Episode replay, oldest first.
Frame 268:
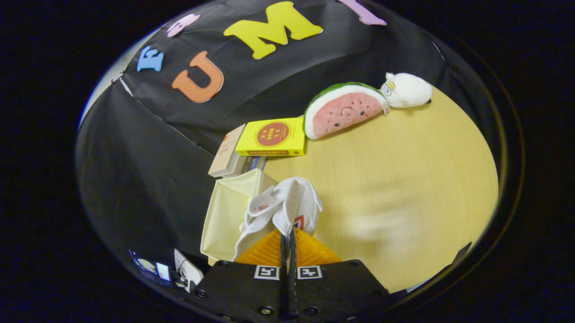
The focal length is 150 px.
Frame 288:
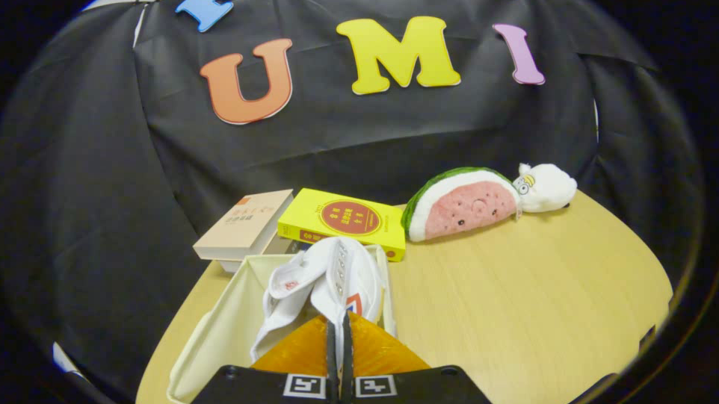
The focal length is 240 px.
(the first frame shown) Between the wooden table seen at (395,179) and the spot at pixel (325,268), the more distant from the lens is the wooden table seen at (395,179).
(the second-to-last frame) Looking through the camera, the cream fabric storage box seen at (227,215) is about 37.1 centimetres away.
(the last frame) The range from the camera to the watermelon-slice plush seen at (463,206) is 47.6 centimetres.
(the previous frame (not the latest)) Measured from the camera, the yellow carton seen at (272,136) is 51.6 centimetres away.
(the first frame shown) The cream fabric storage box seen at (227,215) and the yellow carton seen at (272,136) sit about 34.5 centimetres from each other.
